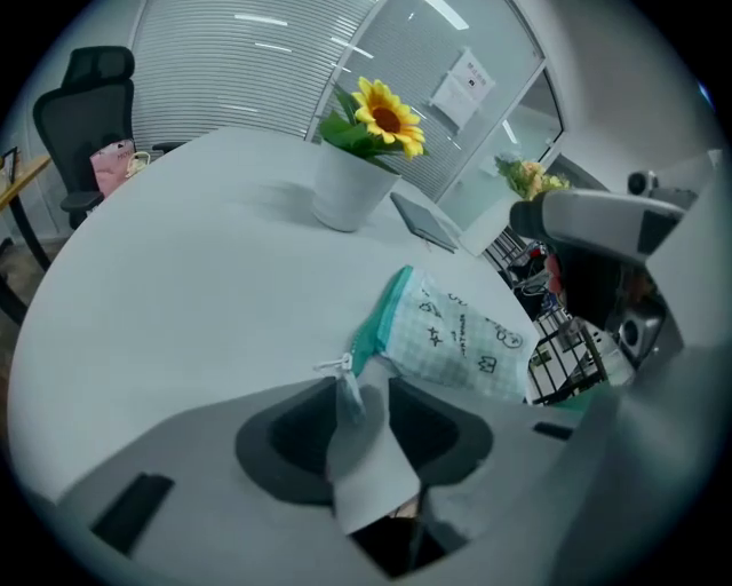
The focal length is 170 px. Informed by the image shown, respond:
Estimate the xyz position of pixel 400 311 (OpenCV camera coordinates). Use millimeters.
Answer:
(32, 18, 154)

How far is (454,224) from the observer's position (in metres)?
0.698

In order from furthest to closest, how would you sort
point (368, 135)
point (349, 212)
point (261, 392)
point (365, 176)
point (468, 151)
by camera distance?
point (468, 151)
point (349, 212)
point (365, 176)
point (368, 135)
point (261, 392)

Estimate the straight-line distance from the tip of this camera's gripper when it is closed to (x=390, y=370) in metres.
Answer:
0.030

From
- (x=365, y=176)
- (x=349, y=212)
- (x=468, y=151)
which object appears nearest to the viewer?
(x=365, y=176)

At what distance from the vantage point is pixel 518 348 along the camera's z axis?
0.382 feet

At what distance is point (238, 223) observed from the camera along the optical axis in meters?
0.157

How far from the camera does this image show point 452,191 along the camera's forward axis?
4.509 feet

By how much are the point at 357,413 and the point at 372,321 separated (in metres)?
0.071

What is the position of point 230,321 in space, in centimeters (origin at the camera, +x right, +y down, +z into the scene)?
(-9.4, 2.0, 10.2)

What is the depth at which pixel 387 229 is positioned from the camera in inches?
11.98

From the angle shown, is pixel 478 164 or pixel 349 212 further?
pixel 478 164

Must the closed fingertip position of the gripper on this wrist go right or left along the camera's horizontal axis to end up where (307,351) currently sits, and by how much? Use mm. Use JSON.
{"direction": "left", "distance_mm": 50}

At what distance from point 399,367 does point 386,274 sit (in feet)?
0.384

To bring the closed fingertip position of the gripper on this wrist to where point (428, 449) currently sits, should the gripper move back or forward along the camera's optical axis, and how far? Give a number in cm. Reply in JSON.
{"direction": "back", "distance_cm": 5.1}

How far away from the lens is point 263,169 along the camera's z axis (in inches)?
10.16

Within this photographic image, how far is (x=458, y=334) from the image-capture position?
0.154m

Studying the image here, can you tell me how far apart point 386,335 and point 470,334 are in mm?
87

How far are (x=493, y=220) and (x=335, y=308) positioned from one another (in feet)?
1.894

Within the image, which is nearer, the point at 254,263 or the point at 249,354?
the point at 249,354

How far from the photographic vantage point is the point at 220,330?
0.095 m

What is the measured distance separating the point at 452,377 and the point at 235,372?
0.167 m

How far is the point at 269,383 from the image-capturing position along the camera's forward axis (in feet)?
0.302

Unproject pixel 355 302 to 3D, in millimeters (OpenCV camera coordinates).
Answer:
(-10, 10, 163)

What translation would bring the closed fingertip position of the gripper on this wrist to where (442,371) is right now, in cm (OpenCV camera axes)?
(6.0, 1.7, 2.9)

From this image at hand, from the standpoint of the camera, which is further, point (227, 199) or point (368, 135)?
point (227, 199)

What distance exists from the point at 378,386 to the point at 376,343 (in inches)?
1.30
